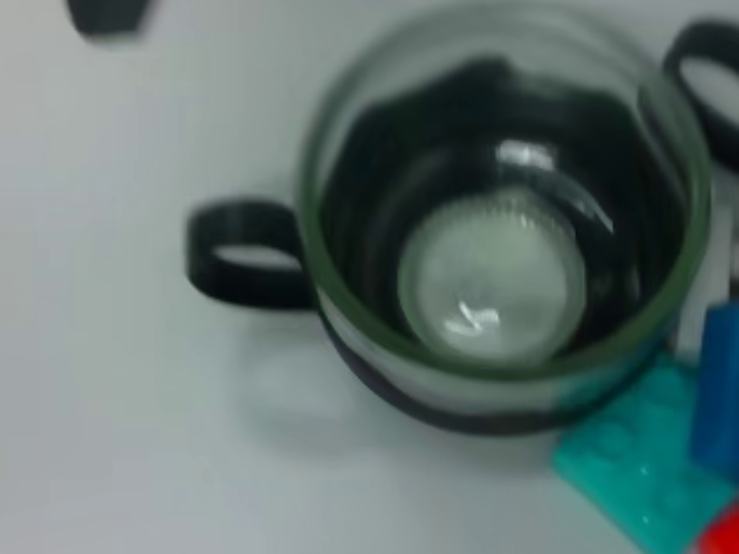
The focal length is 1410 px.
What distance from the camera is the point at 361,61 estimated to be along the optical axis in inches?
10.05

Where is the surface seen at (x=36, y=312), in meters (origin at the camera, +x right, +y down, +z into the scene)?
(-0.068, 0.007, 0.295)

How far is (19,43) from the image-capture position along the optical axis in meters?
0.317

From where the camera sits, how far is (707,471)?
26.7 cm

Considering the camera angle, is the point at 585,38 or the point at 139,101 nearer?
the point at 585,38

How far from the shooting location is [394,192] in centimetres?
28.3

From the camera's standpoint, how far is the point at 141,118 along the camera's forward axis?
309 millimetres

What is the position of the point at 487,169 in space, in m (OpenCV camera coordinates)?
(0.024, -0.022, 0.289)

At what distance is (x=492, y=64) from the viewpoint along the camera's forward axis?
0.880 feet

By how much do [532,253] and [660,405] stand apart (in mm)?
42

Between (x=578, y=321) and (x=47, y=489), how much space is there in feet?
0.362

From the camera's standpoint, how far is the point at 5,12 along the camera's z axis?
1.049 ft

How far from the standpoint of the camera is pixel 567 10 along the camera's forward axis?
0.853 ft

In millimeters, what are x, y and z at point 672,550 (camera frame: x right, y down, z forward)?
(56, 51, 262)

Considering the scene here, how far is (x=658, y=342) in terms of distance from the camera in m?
0.260

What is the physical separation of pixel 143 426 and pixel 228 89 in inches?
3.01

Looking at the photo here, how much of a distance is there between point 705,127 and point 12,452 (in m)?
0.154

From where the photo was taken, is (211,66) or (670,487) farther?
(211,66)

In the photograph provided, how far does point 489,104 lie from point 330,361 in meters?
0.061
